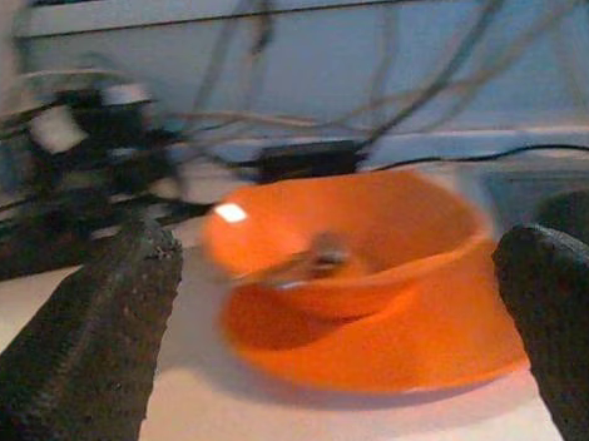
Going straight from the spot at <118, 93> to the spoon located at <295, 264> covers 39.9 centimetres.
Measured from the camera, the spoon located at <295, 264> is 36.2 centimetres away.
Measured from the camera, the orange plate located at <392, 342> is 30.9 centimetres away.
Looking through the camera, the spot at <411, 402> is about 27.3 centimetres away.
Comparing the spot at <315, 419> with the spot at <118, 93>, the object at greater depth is the spot at <118, 93>.
